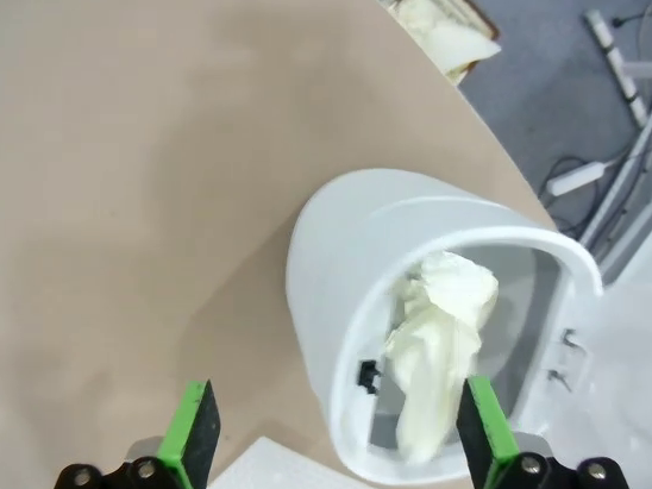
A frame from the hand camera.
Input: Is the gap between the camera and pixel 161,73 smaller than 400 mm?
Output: Yes
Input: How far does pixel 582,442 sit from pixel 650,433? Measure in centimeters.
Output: Around 4.9 cm, point to point.
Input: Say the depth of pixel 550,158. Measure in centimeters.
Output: The depth is 132.2 cm.
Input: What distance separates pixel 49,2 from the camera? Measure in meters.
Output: I'd say 0.196 m.
